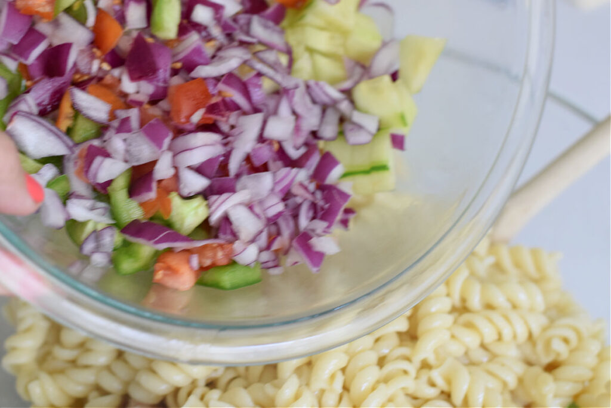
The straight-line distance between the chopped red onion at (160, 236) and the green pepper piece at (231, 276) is 27mm.
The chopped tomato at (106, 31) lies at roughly 277mm from the camera.
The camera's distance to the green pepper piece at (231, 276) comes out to 269mm.
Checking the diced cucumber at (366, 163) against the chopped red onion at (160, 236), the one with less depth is the chopped red onion.
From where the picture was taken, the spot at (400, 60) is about 311mm away.
